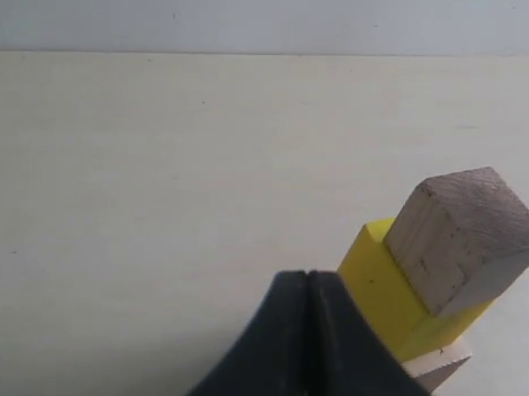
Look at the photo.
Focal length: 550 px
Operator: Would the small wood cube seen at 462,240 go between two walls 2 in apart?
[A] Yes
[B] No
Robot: [B] No
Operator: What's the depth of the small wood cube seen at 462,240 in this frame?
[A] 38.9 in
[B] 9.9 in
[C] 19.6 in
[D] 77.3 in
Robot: [B] 9.9 in
